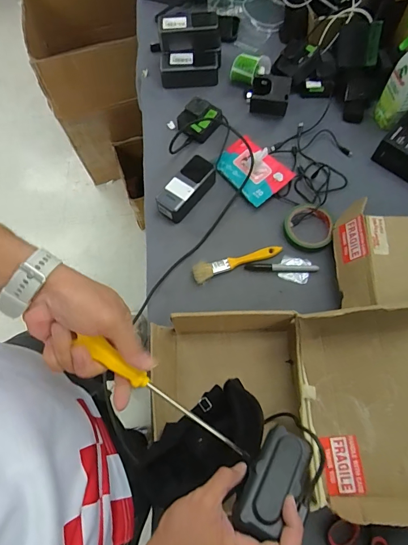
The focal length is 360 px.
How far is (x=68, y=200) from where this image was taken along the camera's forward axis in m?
1.605

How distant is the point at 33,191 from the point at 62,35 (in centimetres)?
65.6

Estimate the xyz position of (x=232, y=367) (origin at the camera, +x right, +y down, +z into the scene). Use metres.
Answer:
(0.048, 0.161, 0.608)

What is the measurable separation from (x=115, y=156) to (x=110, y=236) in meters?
0.332

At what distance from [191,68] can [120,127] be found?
0.610 metres

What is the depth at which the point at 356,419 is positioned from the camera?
1.635 feet

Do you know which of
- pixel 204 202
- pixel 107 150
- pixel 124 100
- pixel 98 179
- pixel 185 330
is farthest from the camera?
pixel 98 179

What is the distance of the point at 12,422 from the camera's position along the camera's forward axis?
275mm

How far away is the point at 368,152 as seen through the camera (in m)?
0.742

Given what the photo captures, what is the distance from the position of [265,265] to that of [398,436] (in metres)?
0.327

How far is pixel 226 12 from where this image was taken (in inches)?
35.64

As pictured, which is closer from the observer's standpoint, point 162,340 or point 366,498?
point 366,498

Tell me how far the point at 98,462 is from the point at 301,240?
0.495 metres

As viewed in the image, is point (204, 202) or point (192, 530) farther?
point (204, 202)

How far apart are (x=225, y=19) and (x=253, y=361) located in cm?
85.1

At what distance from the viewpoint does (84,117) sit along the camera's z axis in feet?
4.123

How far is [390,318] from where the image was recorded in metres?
0.498

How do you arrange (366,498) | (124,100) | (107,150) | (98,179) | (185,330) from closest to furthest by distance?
1. (366,498)
2. (185,330)
3. (124,100)
4. (107,150)
5. (98,179)

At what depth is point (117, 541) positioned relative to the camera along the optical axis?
413mm

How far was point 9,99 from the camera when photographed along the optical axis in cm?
178.5

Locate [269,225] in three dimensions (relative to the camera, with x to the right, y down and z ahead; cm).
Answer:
(12.8, -9.1, 69.5)

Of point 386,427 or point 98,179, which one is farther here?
point 98,179

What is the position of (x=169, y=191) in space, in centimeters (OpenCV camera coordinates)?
(-6.6, -15.4, 67.1)
